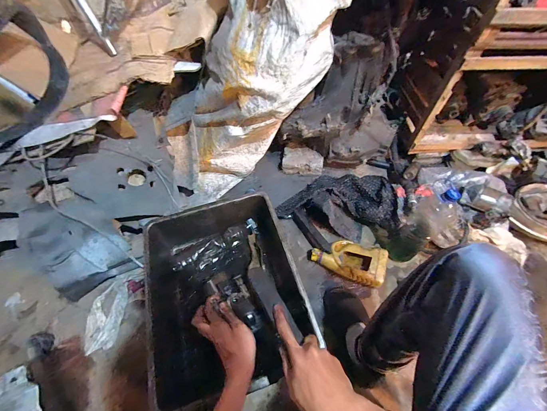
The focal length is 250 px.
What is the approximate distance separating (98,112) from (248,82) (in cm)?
40.3

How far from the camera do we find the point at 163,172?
2.459ft

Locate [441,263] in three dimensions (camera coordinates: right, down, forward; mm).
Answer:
(267, 92, 398)

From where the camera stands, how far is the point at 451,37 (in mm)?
721

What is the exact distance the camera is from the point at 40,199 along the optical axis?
0.684m

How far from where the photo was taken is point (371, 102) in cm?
81.6

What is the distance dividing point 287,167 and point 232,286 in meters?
0.627

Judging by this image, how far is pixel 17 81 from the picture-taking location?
0.707m

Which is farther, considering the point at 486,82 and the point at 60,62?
the point at 486,82

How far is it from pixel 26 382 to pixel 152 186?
1.638 ft

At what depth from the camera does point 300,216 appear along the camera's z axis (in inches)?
34.20

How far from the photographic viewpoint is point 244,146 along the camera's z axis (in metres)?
0.885

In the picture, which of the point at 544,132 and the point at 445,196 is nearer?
the point at 445,196

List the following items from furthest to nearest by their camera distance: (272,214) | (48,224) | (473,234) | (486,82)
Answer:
1. (486,82)
2. (473,234)
3. (48,224)
4. (272,214)

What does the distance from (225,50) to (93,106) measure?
385 millimetres

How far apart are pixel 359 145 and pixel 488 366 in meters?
0.737

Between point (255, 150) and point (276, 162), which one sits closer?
point (255, 150)

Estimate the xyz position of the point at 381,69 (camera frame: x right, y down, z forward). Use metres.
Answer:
(0.333, -0.416, 0.770)

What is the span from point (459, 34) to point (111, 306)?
1272mm

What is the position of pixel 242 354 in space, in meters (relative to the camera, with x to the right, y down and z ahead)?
(-0.048, 0.234, 0.393)

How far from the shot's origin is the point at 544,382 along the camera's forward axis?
30.9cm

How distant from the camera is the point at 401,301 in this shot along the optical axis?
19.03 inches

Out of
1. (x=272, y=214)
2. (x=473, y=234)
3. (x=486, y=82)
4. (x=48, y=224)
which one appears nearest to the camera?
(x=272, y=214)
